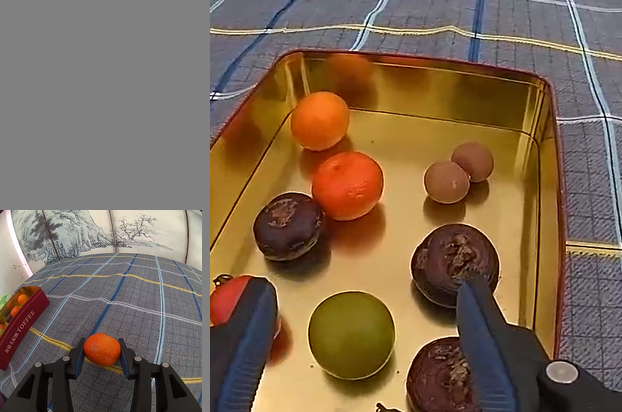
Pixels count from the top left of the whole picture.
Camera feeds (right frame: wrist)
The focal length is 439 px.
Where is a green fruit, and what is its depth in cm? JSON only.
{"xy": [351, 335], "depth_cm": 16.7}
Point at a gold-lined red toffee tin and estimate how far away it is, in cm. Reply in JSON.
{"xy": [550, 149], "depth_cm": 21.9}
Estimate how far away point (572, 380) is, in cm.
6.9
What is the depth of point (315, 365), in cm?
19.0
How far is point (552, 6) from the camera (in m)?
0.43
